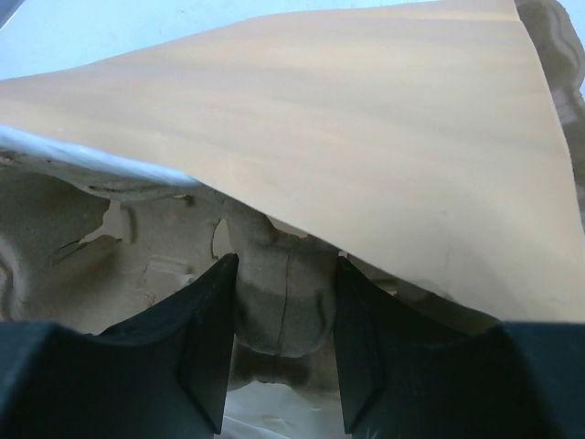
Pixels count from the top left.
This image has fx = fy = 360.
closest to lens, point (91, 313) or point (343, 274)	point (343, 274)
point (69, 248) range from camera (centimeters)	15
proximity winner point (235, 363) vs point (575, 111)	point (235, 363)
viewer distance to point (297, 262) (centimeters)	12
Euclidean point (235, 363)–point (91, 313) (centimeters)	7
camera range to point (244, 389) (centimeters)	14
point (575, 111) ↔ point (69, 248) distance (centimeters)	38
